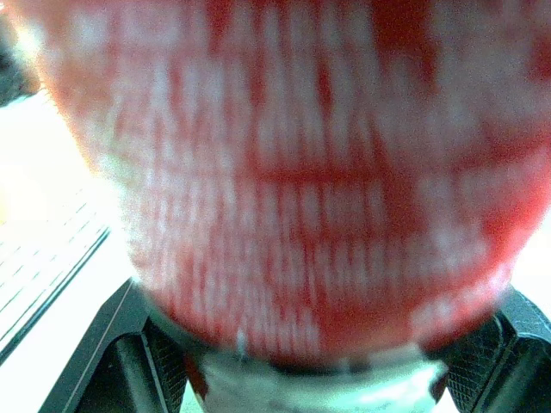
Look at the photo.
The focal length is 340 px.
I need the actual distance from the spot at pixel (19, 99) to the spot at pixel (318, 83), not the on-screen one.
a) 36 centimeters b) 9 centimeters c) 18 centimeters
a
depth check: the spot at pixel (504, 381) beyond the spot at pixel (19, 99)?
a) No b) Yes
a
Work out how far the spot at pixel (95, 274) is from the camera's viewpoint.
a) 9 centimeters b) 17 centimeters
b
